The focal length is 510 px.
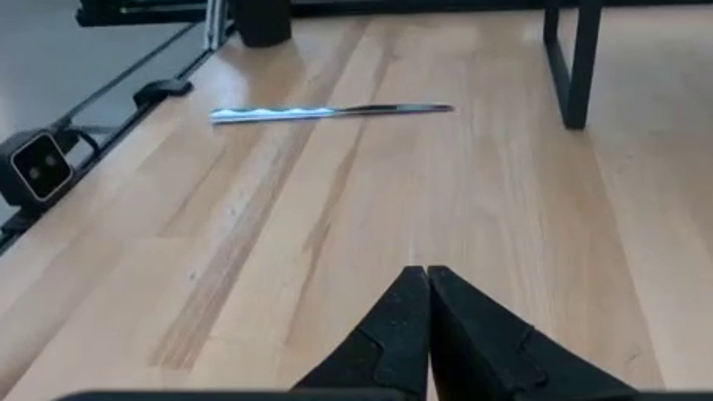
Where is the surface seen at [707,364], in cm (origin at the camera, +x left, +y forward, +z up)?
(-16.9, 23.7, -7.9)

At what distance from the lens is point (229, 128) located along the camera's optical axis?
0.483m

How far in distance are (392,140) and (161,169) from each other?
19.9 centimetres

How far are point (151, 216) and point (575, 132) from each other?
0.341m

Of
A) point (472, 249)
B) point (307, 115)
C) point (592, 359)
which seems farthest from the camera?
point (307, 115)

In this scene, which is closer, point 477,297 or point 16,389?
point 477,297

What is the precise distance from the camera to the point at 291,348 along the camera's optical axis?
0.274m

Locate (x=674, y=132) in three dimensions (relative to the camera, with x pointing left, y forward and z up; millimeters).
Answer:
(-254, 394, 54)

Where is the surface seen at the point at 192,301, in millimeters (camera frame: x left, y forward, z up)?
(99, 310, -61)

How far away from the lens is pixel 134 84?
9.278ft

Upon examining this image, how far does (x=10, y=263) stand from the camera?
35.8 cm

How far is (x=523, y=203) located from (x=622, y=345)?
0.398 feet

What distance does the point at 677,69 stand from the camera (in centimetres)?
47.7

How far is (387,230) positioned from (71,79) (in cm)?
315.6

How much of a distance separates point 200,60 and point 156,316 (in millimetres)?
413

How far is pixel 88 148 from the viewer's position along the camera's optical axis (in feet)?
1.607

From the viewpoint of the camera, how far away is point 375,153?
1.378ft

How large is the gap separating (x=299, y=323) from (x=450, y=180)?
0.529ft

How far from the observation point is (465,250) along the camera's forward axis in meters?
0.318

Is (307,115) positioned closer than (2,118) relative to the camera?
Yes

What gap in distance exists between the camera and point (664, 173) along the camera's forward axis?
1.163 feet

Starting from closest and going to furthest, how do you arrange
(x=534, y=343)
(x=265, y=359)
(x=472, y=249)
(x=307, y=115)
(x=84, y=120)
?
(x=534, y=343)
(x=265, y=359)
(x=472, y=249)
(x=307, y=115)
(x=84, y=120)

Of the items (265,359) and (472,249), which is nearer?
(265,359)
